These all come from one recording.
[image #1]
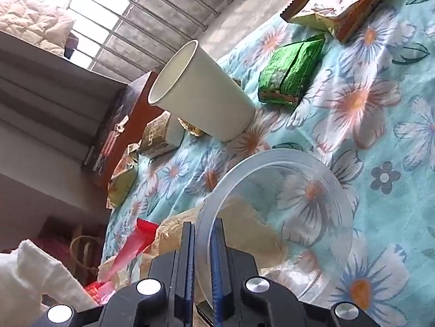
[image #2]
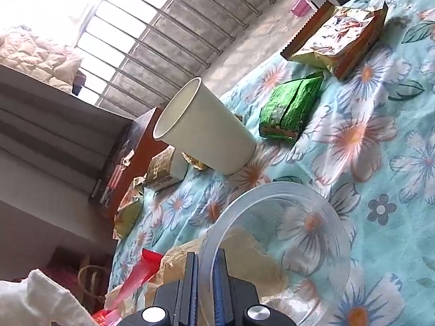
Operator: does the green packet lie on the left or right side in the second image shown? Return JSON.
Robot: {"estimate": "right"}
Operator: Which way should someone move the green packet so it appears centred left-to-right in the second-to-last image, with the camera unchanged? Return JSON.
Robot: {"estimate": "left"}
